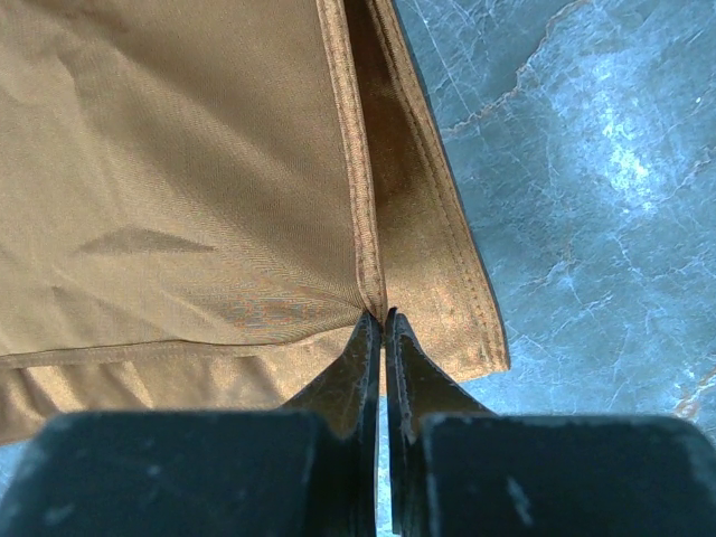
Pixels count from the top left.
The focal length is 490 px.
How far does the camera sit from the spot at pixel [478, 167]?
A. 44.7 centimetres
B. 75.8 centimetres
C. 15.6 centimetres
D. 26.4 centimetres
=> C
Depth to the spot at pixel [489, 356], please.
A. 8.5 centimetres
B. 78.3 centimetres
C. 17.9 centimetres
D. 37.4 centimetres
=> C
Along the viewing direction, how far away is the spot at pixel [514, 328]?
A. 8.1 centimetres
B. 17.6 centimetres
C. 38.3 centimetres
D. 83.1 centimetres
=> B
